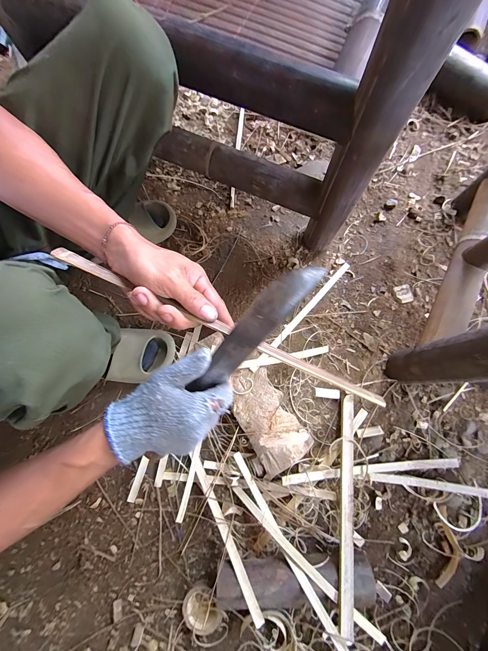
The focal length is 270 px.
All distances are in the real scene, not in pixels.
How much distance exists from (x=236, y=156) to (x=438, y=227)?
0.522 m

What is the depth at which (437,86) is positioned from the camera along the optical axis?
69.7 centimetres

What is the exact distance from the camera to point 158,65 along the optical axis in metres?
0.295

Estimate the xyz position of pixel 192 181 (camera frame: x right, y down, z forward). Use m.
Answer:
(-0.130, -0.365, 0.686)

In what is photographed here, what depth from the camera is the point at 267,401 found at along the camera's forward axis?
534mm

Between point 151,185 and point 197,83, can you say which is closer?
point 197,83

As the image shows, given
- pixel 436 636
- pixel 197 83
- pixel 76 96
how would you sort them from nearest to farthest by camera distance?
1. pixel 76 96
2. pixel 197 83
3. pixel 436 636

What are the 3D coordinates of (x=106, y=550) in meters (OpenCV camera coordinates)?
(-0.266, 0.437, 0.523)

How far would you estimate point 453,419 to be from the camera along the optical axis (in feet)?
1.821

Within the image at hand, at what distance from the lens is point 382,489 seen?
20.99 inches

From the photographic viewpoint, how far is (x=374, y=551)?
0.520m

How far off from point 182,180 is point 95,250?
49.0 centimetres

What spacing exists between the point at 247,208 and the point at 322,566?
0.746 meters

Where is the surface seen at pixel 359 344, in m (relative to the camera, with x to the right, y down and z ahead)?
(0.256, 0.042, 0.598)

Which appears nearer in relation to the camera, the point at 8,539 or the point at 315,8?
the point at 8,539

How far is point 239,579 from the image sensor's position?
1.475 ft

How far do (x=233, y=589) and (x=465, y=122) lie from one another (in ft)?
3.815

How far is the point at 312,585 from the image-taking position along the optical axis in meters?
0.454

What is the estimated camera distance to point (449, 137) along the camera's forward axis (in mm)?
709

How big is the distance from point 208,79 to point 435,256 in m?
0.613

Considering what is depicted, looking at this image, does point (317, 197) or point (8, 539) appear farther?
point (317, 197)

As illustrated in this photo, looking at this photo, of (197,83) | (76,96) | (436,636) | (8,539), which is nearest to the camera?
(8,539)

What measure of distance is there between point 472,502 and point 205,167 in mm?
841
